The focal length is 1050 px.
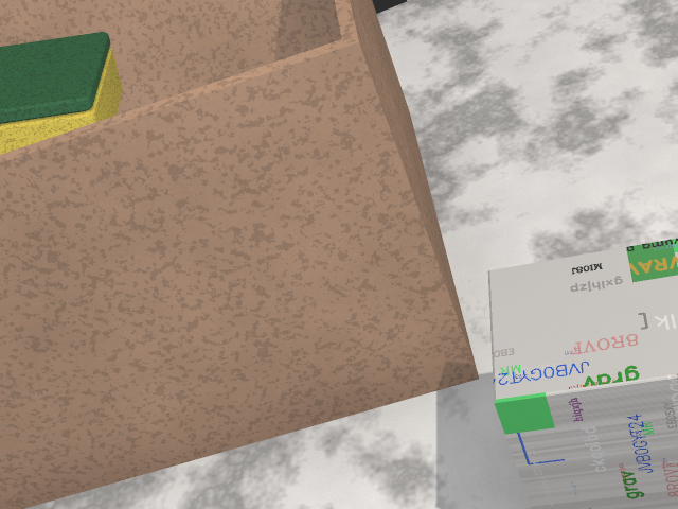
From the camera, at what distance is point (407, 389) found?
438 mm

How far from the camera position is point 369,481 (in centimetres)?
41.8

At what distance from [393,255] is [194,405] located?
111 millimetres

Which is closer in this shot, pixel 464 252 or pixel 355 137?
pixel 355 137

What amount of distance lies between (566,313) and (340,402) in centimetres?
12.9

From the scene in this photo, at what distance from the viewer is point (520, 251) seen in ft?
1.58

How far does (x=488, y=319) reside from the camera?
45.9 centimetres

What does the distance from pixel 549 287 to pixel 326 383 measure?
0.382 ft

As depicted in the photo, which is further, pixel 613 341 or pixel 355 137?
pixel 355 137

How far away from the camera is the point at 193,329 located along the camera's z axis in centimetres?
40.3

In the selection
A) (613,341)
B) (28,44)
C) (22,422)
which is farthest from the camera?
(28,44)

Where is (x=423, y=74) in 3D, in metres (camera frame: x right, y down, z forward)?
(0.049, -0.105, 0.610)

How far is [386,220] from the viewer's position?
37.6 centimetres

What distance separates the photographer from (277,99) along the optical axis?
0.34 metres

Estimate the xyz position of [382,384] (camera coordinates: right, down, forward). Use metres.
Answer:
(0.018, 0.054, 0.434)

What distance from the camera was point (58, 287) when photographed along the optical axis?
382mm

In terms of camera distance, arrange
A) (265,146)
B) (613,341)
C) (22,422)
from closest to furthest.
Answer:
(613,341) < (265,146) < (22,422)

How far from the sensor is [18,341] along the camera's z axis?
398mm

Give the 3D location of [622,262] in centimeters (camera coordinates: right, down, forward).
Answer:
(9.5, 0.3, 35.0)

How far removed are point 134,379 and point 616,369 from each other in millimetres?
194

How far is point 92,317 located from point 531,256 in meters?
0.20

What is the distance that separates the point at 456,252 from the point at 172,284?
0.526 feet

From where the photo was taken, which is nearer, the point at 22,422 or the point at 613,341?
the point at 613,341
